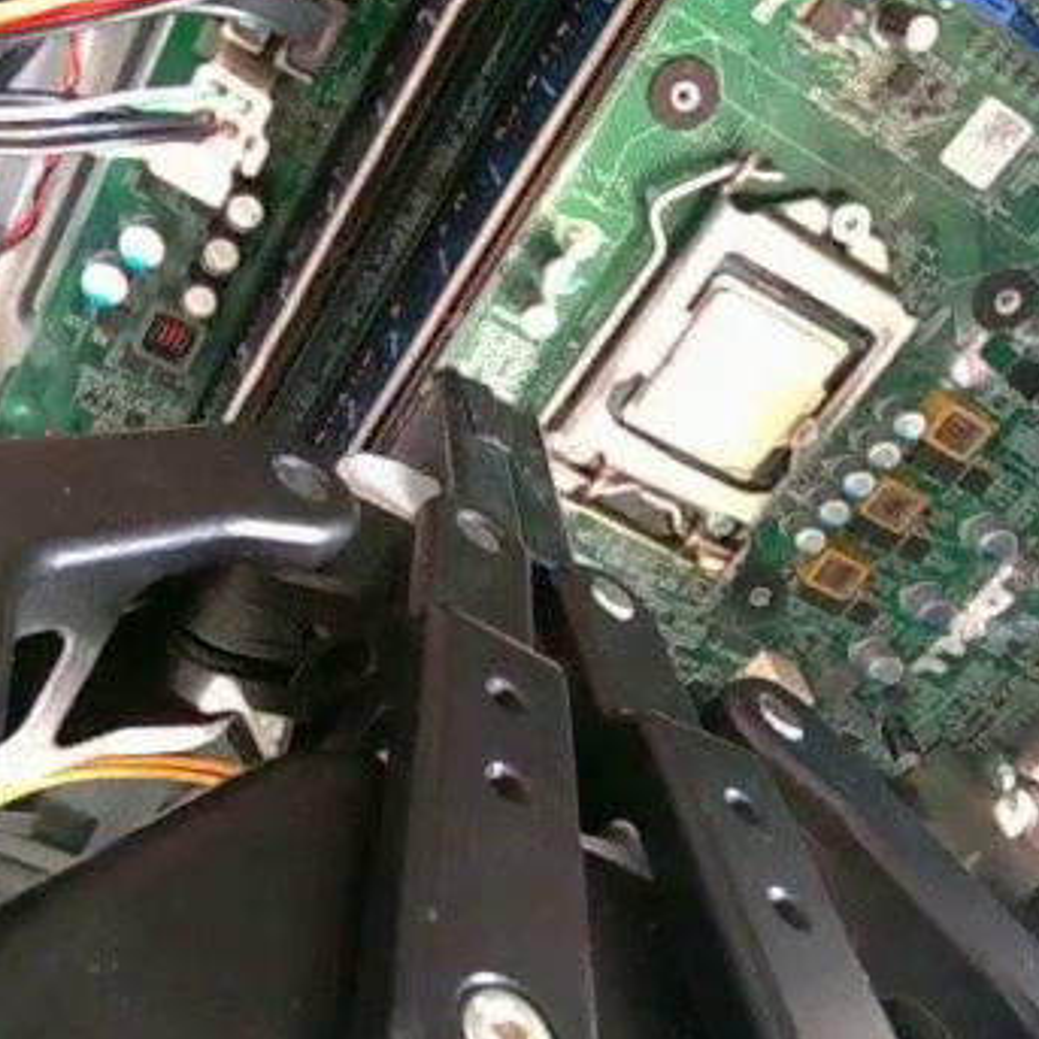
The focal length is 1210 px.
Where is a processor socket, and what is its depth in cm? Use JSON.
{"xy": [725, 371], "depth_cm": 22.4}
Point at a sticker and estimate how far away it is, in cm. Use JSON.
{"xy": [995, 134], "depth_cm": 20.8}
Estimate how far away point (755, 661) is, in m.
0.263
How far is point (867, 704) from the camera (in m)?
0.273
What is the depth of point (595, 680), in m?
0.111
